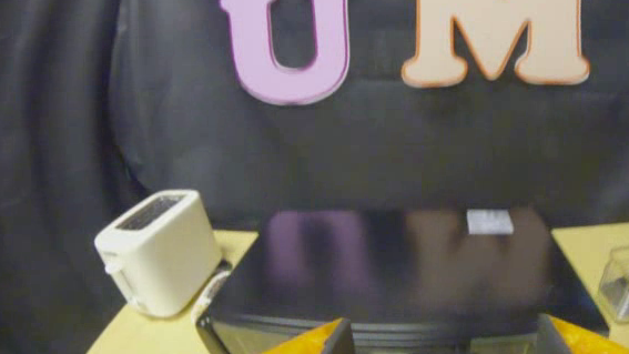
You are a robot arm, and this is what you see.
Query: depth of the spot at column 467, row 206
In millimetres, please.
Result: approximately 693 mm
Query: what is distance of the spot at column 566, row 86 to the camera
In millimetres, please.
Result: approximately 529 mm
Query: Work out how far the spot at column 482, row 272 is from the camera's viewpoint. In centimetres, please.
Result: approximately 27 cm
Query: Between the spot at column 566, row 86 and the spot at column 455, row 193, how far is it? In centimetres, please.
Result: approximately 33 cm
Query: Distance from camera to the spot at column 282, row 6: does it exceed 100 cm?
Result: nope
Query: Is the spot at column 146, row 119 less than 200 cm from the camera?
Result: yep
